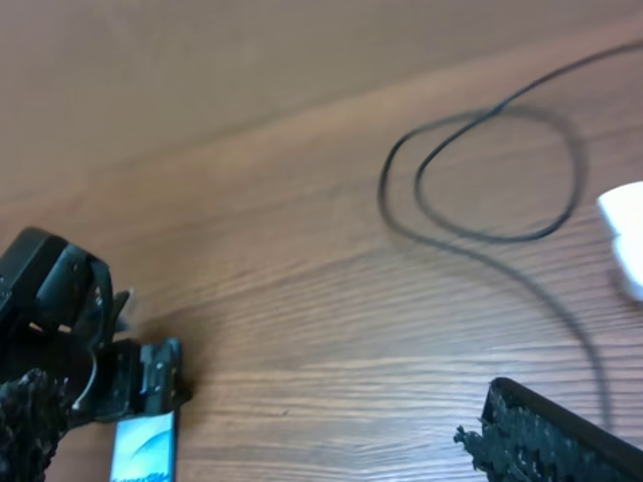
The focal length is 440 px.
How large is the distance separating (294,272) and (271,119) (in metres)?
0.26

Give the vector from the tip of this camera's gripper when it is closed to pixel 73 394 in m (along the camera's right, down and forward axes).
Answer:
(-0.192, 0.091, 0.240)

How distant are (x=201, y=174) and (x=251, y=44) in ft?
0.64

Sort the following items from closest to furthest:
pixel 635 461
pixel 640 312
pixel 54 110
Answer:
1. pixel 635 461
2. pixel 640 312
3. pixel 54 110

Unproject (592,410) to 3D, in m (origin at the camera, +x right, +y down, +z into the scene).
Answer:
(0.198, 0.125, 0.341)

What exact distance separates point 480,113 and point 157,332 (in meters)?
0.46

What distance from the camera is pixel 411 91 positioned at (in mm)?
567

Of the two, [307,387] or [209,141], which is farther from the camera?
[209,141]

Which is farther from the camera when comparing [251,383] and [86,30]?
[86,30]

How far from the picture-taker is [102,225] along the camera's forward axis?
2.118 ft

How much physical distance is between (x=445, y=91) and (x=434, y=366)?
33.5 cm

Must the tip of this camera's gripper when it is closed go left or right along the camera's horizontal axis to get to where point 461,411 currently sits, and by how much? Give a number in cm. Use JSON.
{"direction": "right", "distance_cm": 12.3}

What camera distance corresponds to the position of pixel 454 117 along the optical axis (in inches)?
20.52

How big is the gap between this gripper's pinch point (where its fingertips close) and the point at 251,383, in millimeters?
364

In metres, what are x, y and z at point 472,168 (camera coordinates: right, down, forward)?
(0.158, -0.078, 0.479)

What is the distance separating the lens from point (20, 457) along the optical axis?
0.08m

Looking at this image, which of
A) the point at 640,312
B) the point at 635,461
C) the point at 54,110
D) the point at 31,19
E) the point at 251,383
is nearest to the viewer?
the point at 635,461

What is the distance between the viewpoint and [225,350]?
0.46 m

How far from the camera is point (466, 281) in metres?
0.42

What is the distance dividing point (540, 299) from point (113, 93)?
1.928 feet

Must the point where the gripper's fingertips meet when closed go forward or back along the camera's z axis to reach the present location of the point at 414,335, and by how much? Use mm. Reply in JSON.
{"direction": "forward", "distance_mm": 314}

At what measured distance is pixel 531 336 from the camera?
0.38 metres

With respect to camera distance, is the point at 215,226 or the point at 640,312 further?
the point at 215,226

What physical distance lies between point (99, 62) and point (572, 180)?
1.896ft

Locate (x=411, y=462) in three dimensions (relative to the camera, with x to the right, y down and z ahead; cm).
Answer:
(7.2, 17.9, 35.9)

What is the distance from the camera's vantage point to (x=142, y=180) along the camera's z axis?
66.8cm

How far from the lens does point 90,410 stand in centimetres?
35.5
